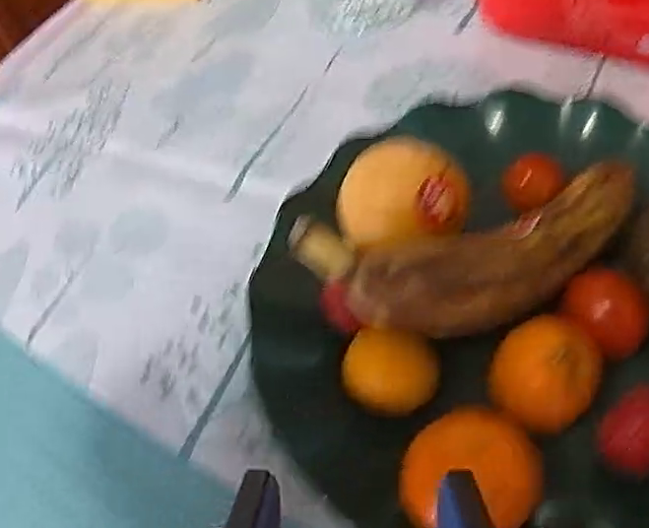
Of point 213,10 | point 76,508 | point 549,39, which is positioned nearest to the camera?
point 76,508

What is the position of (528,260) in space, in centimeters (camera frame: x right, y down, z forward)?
(7.5, -0.2, 21.5)

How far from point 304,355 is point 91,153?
0.803 feet

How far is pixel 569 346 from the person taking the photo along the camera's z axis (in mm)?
197

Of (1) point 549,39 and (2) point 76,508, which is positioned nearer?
(2) point 76,508

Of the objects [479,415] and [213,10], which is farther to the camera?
[213,10]

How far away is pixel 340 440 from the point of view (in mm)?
220

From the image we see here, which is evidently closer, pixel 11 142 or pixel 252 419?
pixel 252 419

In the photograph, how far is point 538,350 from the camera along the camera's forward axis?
19.9cm

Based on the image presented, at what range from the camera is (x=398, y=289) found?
0.21 m

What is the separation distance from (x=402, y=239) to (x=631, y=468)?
0.411 feet

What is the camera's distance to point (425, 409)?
0.753 ft

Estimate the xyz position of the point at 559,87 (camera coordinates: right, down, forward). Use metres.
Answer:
(0.139, -0.109, 0.333)

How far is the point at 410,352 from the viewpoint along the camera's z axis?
0.22 meters

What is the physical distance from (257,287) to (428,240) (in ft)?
0.26

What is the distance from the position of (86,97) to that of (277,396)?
333mm

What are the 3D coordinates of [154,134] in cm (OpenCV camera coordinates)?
(-11.4, -8.8, 38.7)

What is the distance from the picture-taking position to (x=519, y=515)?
17.3 cm

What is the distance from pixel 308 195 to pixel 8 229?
0.23 meters

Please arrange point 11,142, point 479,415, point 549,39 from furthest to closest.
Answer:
point 11,142
point 549,39
point 479,415

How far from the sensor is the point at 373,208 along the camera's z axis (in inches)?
9.62

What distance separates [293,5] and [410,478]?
0.39 metres

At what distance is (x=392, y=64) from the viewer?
0.38 meters
